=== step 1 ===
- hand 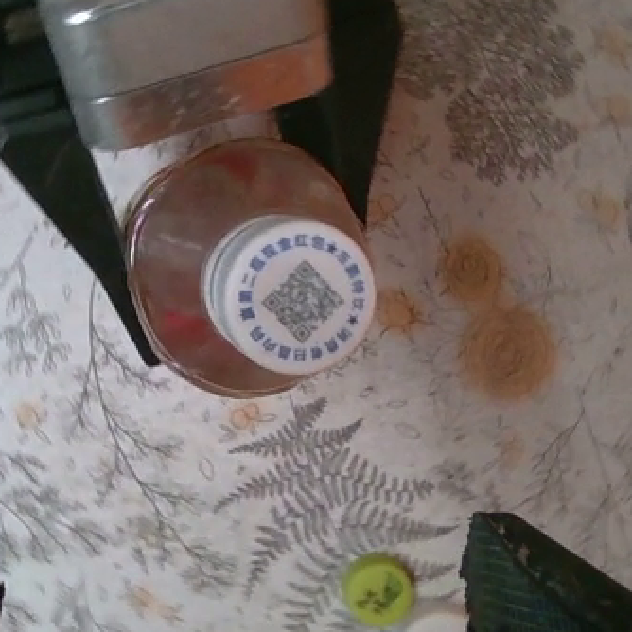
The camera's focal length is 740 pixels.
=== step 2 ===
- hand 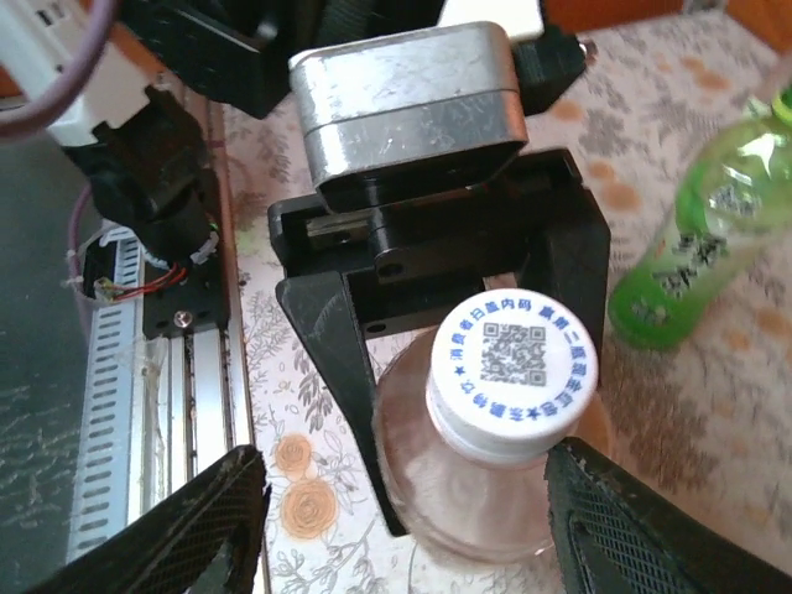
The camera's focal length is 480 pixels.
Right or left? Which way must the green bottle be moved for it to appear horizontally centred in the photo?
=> Left.
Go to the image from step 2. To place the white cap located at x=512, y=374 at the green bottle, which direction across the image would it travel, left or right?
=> Right.
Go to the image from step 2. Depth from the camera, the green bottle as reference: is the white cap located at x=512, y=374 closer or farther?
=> Closer.
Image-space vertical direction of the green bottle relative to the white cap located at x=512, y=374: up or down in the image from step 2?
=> Up.
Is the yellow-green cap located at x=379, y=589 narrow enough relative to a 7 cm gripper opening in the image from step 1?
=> Yes.
